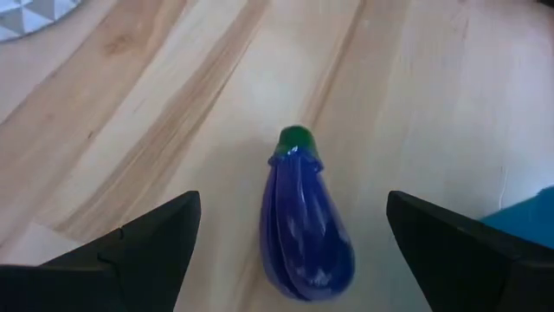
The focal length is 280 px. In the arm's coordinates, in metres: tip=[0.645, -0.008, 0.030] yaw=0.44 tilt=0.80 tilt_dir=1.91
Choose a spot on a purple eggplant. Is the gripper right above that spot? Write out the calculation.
Purple eggplant: pixel (305, 221)
Going straight down, the gripper lands at: (303, 203)
Error right in the image ≈ 0.000 m
Error up in the image ≈ -0.008 m
Image right, in the arm's axes = (cos(yaw), sin(yaw)) = (cos(0.44), sin(0.44)) = (0.905, 0.426)
Image up, in the arm's axes = (-sin(yaw), cos(yaw)) = (-0.426, 0.905)
Move = error right * image right + error up * image up = 0.000 * (0.905, 0.426) + (-0.008) * (-0.426, 0.905) = (0.003, -0.007) m
Target = tip + move = (0.645, -0.008) + (0.003, -0.007) = (0.648, -0.015) m
Distance to move = sqrt(0.003^2 + (-0.007)^2) = 0.008 m
Lined up (within 0.02 m)? 0.008 < 0.02, so yes
